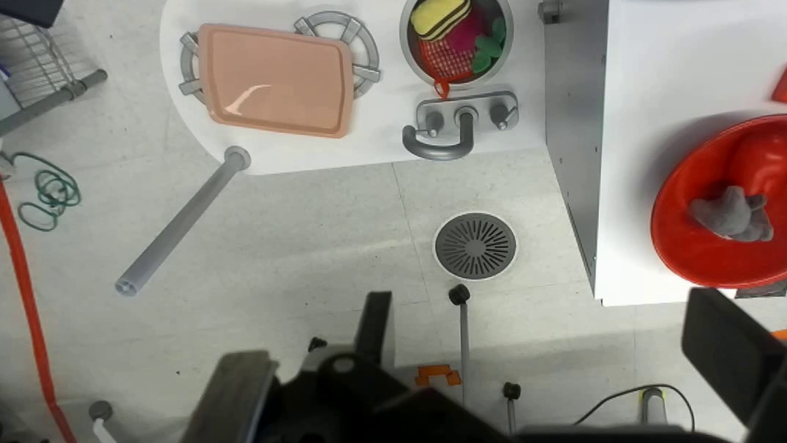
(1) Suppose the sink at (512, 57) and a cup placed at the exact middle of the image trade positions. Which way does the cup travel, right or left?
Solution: right
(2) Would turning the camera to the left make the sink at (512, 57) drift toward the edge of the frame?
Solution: yes
